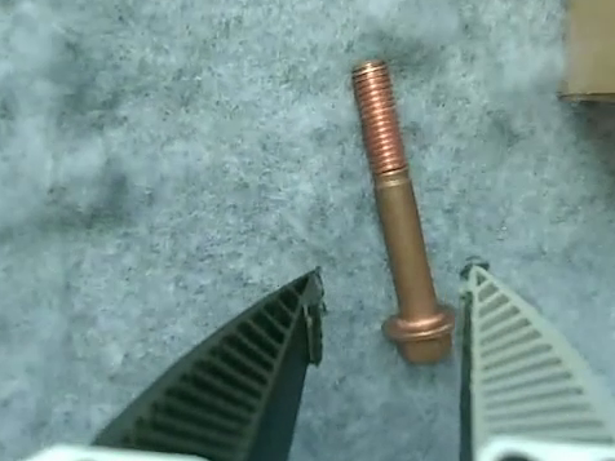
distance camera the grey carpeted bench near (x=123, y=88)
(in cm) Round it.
14 centimetres.
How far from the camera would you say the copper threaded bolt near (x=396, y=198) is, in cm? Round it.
14 centimetres.
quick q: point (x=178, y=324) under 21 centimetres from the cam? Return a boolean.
True
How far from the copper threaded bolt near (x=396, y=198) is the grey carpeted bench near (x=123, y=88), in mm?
70 millimetres.
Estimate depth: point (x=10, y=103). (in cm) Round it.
13 centimetres.
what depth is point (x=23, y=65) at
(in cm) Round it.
13 centimetres.
